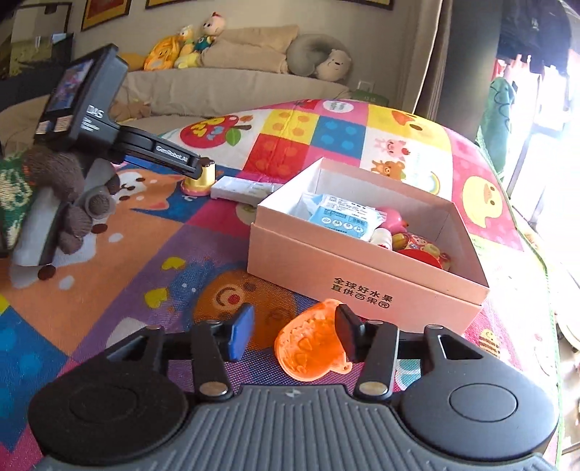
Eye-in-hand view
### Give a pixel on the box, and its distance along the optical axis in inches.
(363,272), 8 inches

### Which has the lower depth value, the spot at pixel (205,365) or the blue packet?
spot at pixel (205,365)

